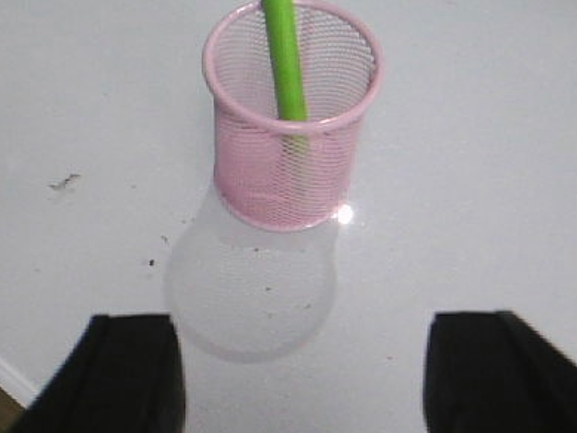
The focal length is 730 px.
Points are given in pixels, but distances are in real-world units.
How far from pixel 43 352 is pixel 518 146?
30.5 cm

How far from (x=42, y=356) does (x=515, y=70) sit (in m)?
0.352

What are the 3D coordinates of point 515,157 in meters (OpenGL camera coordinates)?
(0.142, 0.037, -0.459)

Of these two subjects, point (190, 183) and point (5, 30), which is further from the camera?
point (5, 30)

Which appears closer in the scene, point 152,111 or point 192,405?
point 192,405

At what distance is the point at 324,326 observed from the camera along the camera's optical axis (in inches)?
15.34

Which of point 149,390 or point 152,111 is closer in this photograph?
point 149,390

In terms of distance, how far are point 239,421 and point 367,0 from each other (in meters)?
0.317

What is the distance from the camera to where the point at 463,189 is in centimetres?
44.3

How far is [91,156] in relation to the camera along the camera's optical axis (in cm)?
43.7

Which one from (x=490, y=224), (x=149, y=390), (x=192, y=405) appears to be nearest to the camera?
(x=149, y=390)

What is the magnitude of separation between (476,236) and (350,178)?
0.081 m

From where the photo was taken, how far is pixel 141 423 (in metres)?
0.090

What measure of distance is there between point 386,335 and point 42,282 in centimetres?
18.4

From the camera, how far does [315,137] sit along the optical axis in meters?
0.344

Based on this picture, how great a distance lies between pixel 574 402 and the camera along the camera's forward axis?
3.44 inches

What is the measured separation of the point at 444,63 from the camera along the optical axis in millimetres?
499

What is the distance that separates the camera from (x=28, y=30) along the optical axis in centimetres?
48.8

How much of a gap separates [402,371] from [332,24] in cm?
18.4

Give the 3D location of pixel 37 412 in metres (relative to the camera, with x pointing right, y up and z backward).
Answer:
(-0.031, -0.024, -0.092)

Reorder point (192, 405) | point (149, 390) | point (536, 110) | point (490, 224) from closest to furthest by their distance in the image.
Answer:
point (149, 390) < point (192, 405) < point (490, 224) < point (536, 110)

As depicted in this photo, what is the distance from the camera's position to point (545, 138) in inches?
18.48

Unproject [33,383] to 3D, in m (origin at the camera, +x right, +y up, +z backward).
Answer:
(-0.124, -0.081, -0.363)
